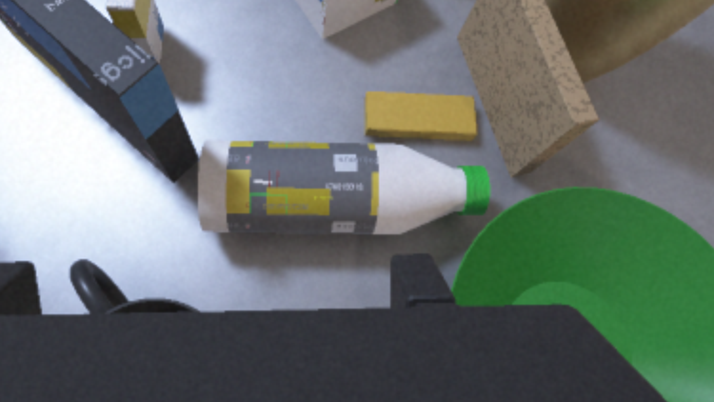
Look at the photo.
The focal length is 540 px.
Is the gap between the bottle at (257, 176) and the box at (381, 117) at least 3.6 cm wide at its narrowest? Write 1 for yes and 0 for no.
0
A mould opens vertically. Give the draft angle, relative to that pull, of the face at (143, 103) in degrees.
Around 0°
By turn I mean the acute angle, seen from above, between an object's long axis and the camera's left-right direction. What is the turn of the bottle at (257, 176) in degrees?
Around 1°
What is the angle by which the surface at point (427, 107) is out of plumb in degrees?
Around 90°
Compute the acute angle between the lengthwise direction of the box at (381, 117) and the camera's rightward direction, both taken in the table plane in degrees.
Around 0°
